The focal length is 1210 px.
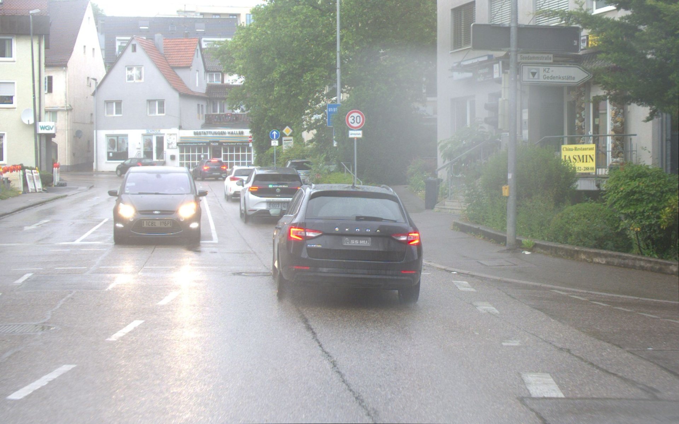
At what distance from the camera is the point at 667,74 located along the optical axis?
2188 centimetres

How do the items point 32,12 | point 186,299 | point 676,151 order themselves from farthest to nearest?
point 32,12 > point 676,151 > point 186,299

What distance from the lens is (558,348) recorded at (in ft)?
38.4

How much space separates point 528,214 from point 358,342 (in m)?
14.6

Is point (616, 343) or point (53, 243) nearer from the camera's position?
point (616, 343)

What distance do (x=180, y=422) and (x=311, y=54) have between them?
4330cm

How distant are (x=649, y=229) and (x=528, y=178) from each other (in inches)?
189

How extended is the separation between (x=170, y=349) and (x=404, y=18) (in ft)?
150

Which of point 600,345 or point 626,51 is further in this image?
point 626,51

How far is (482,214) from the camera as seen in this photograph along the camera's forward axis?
28.1 m

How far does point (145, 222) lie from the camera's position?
24.7 metres

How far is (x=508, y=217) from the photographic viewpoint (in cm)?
2568

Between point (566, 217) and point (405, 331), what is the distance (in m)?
12.1

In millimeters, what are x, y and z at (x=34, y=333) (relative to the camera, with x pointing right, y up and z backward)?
(-2915, -1200, -11652)

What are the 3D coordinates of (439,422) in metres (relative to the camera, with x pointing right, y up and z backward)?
(0.66, -1.38, -7.84)

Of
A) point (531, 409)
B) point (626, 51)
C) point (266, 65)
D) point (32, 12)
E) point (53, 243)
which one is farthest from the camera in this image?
point (32, 12)

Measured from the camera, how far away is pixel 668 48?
21394mm

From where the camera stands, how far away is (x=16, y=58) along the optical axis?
71.8 m

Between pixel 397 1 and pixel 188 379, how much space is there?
41383 mm

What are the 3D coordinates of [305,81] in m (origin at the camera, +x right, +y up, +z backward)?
(-1.35, 5.22, -50.42)

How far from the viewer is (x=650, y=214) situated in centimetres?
2271

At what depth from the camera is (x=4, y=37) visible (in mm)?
71658

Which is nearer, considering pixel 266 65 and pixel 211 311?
pixel 211 311
